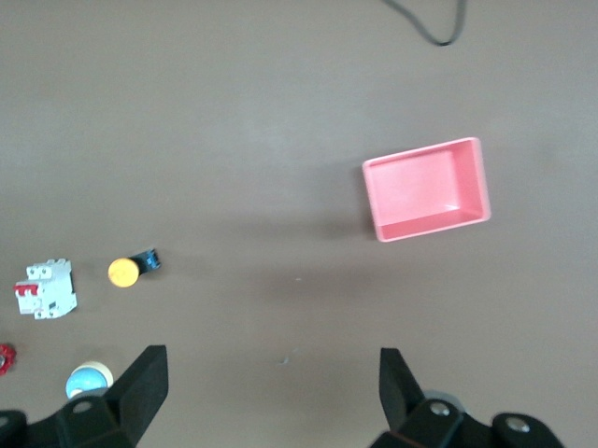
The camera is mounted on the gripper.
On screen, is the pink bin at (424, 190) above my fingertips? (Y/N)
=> Y.
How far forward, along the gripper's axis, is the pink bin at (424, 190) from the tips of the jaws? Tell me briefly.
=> Around 37.2 cm forward.
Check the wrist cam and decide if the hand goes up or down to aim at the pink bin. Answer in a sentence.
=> That's a move up.
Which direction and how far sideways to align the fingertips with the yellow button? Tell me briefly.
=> Looks like 22.0 cm left.
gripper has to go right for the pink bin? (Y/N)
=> Y
